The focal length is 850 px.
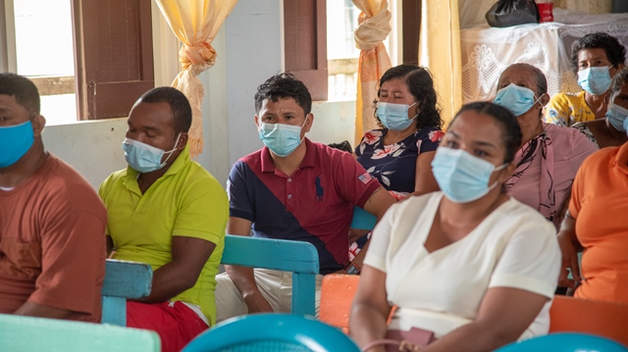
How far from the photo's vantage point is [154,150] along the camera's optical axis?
2.90 metres

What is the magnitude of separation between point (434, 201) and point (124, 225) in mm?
1152

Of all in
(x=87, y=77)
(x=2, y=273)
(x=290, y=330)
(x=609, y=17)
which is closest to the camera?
(x=290, y=330)

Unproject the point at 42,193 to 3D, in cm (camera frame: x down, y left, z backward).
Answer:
(5, 76, -238)

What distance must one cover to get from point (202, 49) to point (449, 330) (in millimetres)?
2968

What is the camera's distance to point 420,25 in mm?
6879

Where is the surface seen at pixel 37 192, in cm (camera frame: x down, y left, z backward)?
(5, 78, -239)

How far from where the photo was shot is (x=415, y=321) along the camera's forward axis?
213cm

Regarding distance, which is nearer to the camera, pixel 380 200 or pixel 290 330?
pixel 290 330

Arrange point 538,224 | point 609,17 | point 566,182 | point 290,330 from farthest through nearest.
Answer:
point 609,17, point 566,182, point 538,224, point 290,330

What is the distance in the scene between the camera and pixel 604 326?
2146 millimetres

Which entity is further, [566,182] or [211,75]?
[211,75]

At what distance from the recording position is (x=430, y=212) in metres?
2.27

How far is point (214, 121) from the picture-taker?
5.30 metres

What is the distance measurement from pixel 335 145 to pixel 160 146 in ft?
7.42

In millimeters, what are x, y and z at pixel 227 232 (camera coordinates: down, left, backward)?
(228, 349, -3393)

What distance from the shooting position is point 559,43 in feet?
20.2

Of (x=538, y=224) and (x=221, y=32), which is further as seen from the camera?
(x=221, y=32)

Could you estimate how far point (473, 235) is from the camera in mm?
2129

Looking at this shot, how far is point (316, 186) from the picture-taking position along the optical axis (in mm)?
3402

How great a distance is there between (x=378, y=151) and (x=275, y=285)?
36.0 inches

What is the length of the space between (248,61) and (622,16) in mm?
3012

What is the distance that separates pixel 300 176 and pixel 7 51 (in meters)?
1.69
